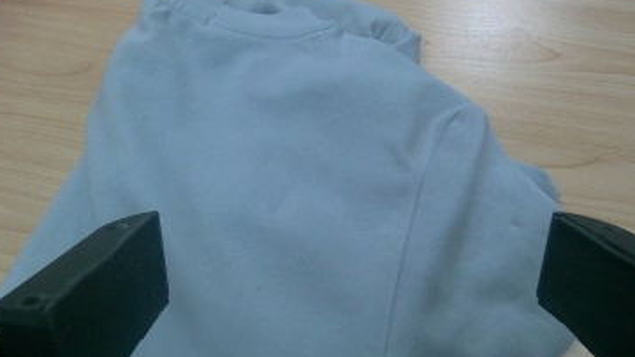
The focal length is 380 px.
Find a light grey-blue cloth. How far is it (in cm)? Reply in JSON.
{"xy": [354, 215], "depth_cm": 15.0}
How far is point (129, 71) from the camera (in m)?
0.199
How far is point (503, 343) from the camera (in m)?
0.131
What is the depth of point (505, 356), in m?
0.130
